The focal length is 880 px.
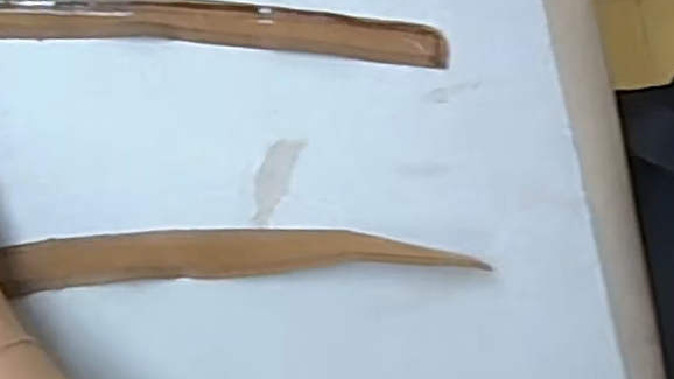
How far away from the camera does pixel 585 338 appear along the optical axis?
1.132ft

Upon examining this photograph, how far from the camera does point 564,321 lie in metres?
0.346

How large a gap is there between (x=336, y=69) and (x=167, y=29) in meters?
0.069

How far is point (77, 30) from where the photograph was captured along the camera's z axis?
0.340 metres

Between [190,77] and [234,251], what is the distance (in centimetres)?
7.1

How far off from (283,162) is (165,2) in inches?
3.18

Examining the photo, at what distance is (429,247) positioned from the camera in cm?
34.0

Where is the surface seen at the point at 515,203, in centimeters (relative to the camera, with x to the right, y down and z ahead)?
(6.8, 0.5, 34.7)

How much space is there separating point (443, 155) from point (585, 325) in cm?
8.2

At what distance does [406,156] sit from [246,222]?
0.067 metres

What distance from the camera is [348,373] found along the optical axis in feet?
1.102

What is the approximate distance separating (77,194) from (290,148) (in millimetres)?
84

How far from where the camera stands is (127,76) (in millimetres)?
341

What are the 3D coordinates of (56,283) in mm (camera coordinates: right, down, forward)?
(-105, 35, 326)

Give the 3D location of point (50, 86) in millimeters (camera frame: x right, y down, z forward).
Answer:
(-113, -40, 338)

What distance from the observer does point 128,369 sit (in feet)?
1.061

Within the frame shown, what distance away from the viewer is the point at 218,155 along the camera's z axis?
0.340 m

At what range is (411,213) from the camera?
0.342 m
